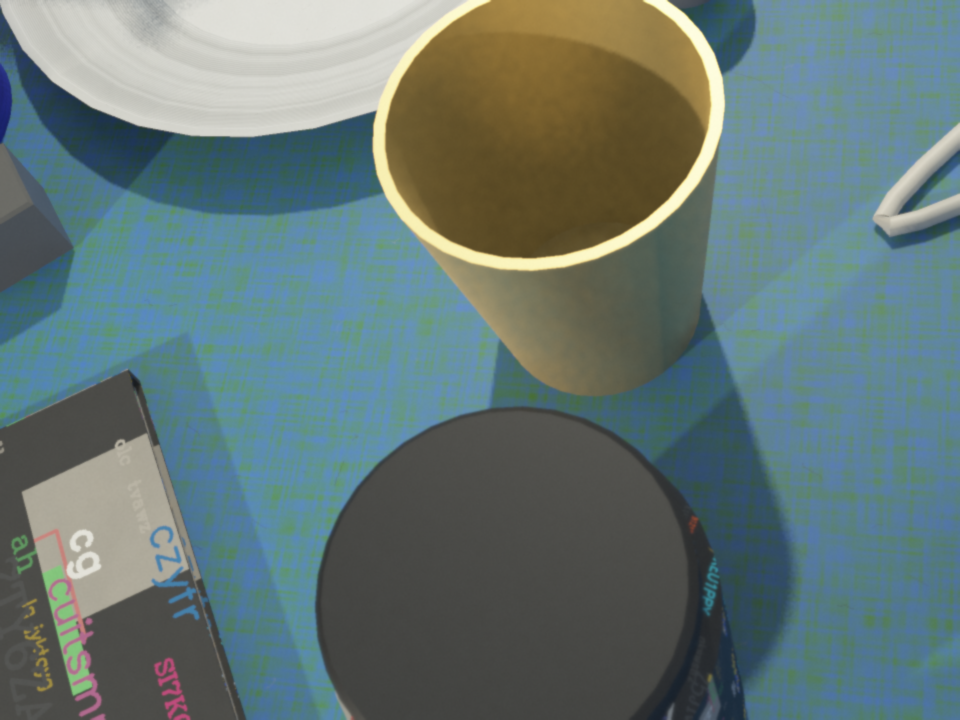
### Which object lies further away from the lens, the spot at <578, 206> or the spot at <351, 566>? Return JSON.
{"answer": "spot at <578, 206>"}

### As seen in the photo, which lies farther from the camera: the cup at <562, 177> or the spot at <522, 427>? Return JSON.
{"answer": "cup at <562, 177>"}

### distance camera the spot at <126, 255>
Answer in centimeters. Return JSON.
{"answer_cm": 50.7}

